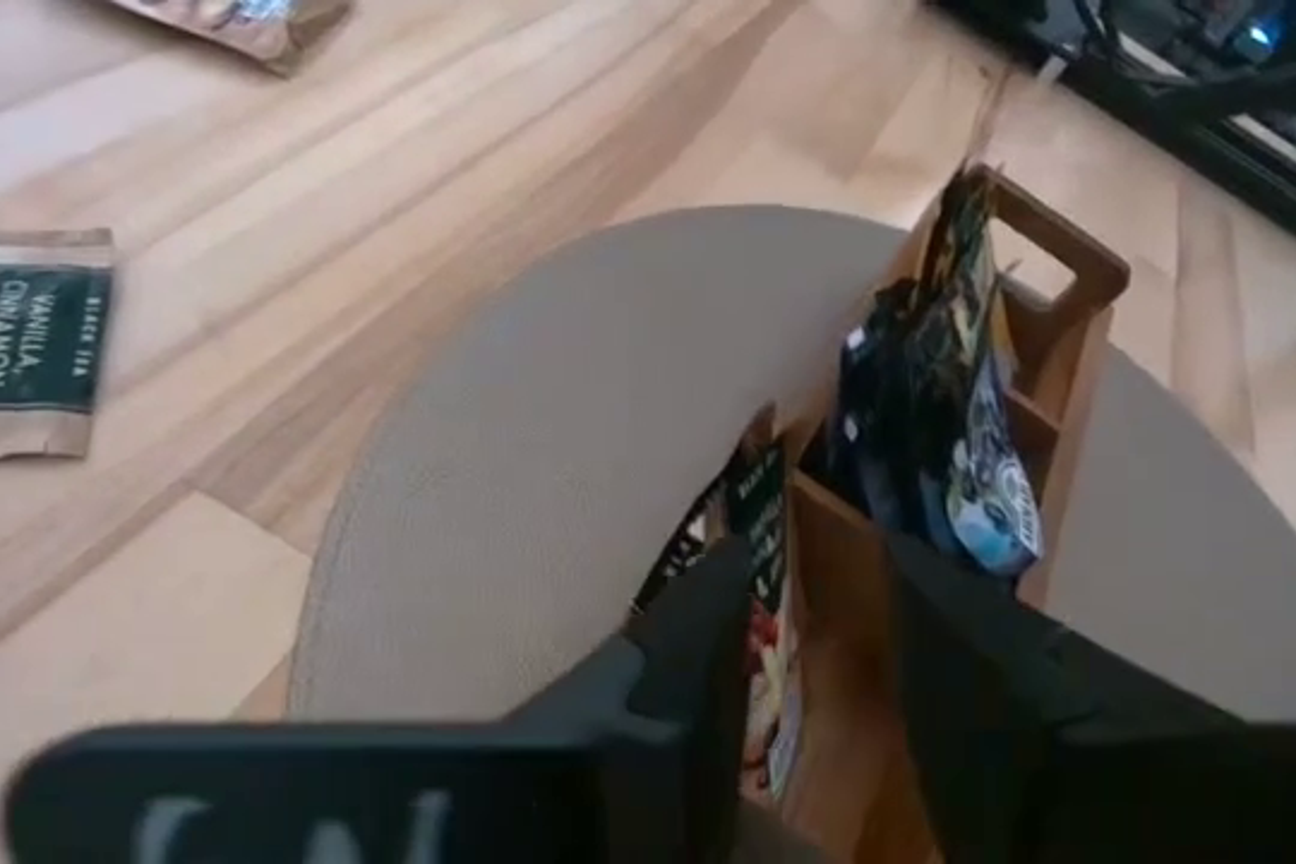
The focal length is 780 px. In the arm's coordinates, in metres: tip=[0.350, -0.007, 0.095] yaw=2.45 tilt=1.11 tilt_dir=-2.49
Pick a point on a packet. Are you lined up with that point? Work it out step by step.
Packet: at (42, 272)
Where the gripper would land if it went straight down: (623, 779)
Offset right in the picture ≈ -0.161 m
Offset up in the picture ≈ 0.098 m
Picture right, in the arm's axes = (cos(yaw), sin(yaw)) = (cos(2.45), sin(2.45)) = (-0.770, 0.638)
Picture up, in the arm's axes = (-sin(yaw), cos(yaw)) = (-0.638, -0.770)
Move = offset right × picture right + offset up × picture up = -0.161 × (-0.770, 0.638) + 0.098 × (-0.638, -0.770) = (0.061, -0.178) m
New position = tip + move = (0.350, -0.007) + (0.061, -0.178) = (0.411, -0.185) m
Length of the move = √(0.061² + (-0.178)²) = 0.188 m
Lined up (within 0.02 m)? 0.188 ≥ 0.02, so no
